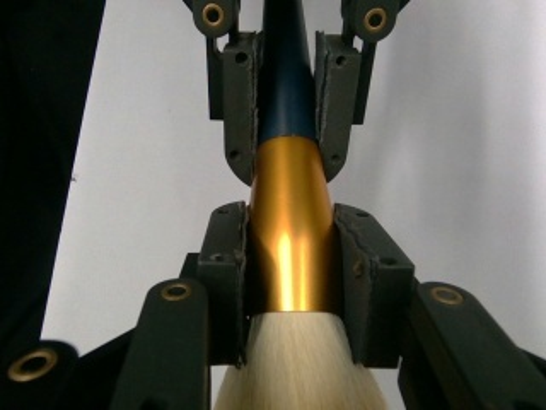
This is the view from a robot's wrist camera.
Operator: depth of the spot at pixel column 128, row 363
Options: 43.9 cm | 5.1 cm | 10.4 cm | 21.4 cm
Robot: 5.1 cm
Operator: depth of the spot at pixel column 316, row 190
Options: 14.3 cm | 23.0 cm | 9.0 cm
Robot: 9.0 cm
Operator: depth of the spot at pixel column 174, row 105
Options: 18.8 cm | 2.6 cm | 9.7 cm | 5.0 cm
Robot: 18.8 cm
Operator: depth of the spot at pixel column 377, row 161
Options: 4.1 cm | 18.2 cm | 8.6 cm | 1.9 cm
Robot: 18.2 cm
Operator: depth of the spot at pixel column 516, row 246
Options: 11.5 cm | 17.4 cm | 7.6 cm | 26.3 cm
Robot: 17.4 cm
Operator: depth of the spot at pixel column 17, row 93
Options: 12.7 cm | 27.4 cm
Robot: 27.4 cm
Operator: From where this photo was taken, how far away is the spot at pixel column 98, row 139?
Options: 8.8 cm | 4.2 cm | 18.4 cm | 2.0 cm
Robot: 18.4 cm
